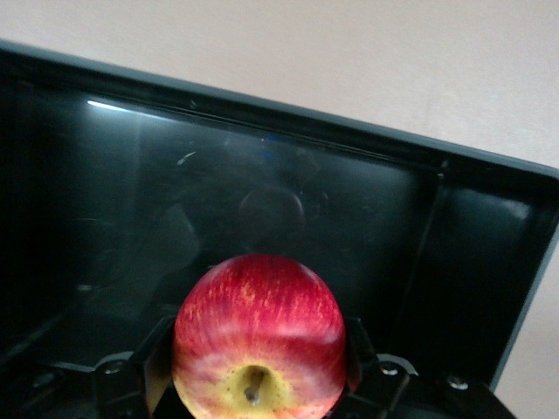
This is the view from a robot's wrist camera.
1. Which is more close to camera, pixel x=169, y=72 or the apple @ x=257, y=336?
the apple @ x=257, y=336
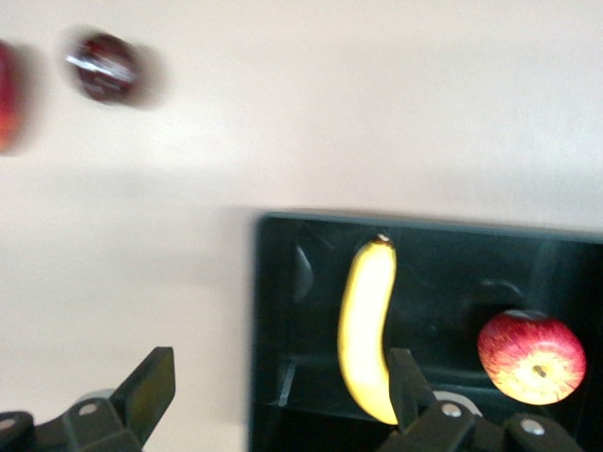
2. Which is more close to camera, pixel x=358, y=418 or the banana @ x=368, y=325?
the banana @ x=368, y=325
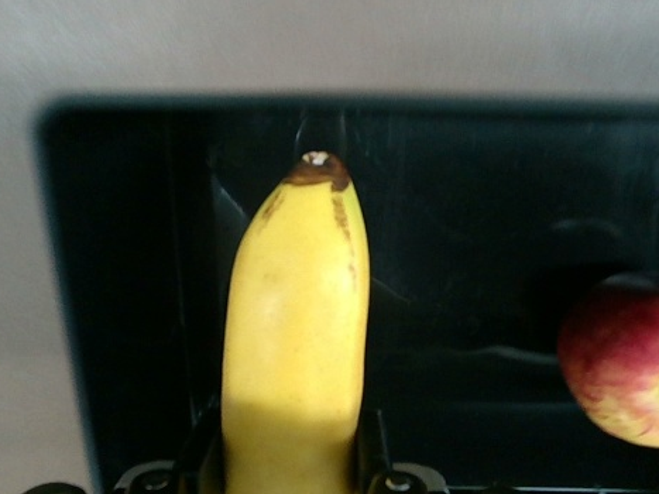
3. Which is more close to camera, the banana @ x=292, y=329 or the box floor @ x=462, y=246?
the banana
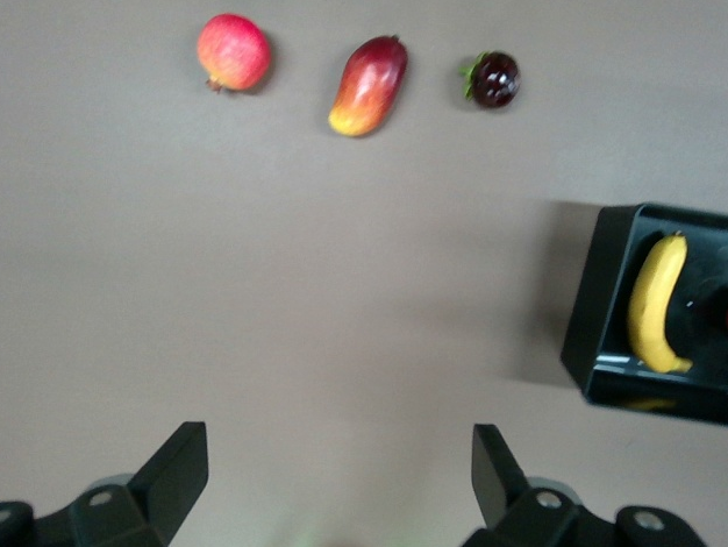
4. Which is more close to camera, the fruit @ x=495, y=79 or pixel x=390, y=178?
the fruit @ x=495, y=79
